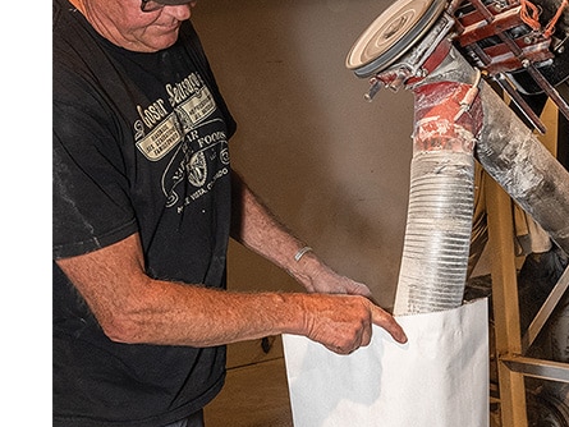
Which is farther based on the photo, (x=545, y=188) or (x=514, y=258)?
(x=514, y=258)

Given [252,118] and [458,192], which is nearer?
[458,192]

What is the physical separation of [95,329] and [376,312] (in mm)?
398

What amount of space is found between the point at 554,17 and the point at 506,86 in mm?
144

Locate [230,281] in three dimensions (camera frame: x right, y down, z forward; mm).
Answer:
(-213, 270, 4221)

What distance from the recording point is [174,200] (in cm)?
147

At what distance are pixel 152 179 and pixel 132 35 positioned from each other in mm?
190

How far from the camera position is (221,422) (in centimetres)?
376

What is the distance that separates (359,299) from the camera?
132 centimetres

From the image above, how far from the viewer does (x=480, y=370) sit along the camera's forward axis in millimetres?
1363

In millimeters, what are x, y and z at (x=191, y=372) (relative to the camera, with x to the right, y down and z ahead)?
(-134, 228, 1522)

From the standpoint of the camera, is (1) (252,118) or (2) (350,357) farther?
(1) (252,118)

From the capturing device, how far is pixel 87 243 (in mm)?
1286

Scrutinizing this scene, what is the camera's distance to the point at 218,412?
388 cm

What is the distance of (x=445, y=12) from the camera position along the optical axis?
1.45 metres

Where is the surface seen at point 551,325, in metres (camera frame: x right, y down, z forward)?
(0.69, 0.29, 2.72)

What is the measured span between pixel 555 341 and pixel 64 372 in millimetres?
1626

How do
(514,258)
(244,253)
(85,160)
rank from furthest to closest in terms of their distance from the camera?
(244,253), (514,258), (85,160)

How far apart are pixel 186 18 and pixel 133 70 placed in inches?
3.9

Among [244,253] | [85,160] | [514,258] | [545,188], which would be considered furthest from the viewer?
[244,253]

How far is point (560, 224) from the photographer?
1.59m

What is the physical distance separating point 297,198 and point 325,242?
230 mm

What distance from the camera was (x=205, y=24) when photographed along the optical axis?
409 cm
